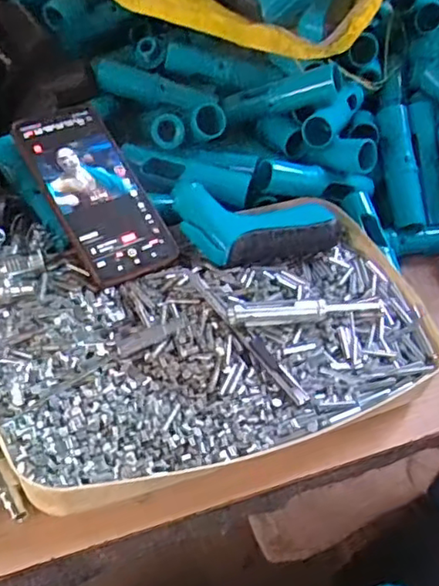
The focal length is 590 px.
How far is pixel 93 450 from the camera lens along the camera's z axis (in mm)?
367

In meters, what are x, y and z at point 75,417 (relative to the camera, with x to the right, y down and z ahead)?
(-0.097, 0.083, 0.386)

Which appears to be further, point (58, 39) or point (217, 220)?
point (58, 39)

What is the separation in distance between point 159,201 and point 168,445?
0.231 metres

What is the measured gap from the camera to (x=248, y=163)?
55.7 cm

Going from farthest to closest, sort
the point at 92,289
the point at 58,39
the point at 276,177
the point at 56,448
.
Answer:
the point at 58,39, the point at 276,177, the point at 92,289, the point at 56,448

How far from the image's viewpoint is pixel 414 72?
0.656 metres

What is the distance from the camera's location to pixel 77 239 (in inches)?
18.98

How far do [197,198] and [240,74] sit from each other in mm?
178

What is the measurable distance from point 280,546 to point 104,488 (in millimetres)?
518

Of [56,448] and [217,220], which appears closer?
[56,448]

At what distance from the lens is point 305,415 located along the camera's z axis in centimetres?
40.9

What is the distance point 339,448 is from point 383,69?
426 millimetres

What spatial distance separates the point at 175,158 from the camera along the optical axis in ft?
1.824

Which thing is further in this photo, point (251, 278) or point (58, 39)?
point (58, 39)

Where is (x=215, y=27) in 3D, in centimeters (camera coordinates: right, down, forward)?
(-0.4, -25.8, 60.8)

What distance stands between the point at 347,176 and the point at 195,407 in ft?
0.994

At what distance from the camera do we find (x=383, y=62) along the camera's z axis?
0.663 m

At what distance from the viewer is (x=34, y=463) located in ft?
1.176

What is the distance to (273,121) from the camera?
0.612m

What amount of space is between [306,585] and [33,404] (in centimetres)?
67.0

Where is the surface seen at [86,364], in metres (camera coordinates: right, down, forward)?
(-0.093, 0.050, 0.410)

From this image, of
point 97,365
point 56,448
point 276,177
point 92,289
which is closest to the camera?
point 56,448
